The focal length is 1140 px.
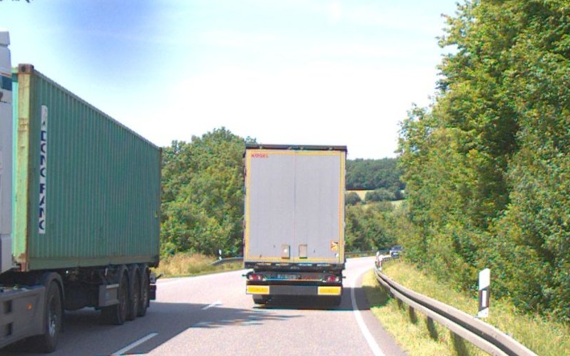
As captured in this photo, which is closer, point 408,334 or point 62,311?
point 62,311

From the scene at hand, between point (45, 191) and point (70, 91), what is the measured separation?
184 cm

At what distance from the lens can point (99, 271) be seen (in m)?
21.7

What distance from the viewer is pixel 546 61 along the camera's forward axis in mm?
18940

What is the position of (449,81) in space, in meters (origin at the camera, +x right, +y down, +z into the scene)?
(5.13, -2.87, 35.75)

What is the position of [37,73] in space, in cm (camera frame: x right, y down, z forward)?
(-322, -129, 1513)

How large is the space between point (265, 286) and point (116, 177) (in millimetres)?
7489

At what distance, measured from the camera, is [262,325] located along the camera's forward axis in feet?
75.0

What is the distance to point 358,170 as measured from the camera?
27.8 m

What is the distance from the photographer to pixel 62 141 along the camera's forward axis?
664 inches

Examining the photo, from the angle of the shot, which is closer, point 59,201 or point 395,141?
point 59,201

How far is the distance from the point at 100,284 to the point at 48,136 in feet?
22.3

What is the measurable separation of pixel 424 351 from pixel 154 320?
8452mm

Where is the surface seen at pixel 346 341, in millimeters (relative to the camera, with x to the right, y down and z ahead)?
(1023, 2620, 19076)

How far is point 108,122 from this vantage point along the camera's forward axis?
67.2 ft

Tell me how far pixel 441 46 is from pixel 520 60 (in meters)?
15.9

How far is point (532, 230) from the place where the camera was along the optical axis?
65.3 feet

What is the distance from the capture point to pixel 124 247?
22.1m

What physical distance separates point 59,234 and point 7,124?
3.85 meters

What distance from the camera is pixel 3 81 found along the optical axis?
13840 mm

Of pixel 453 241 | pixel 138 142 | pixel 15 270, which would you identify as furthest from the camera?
pixel 453 241

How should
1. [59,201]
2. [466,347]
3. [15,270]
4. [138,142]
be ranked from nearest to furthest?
[15,270], [466,347], [59,201], [138,142]

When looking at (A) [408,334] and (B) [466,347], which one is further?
(A) [408,334]
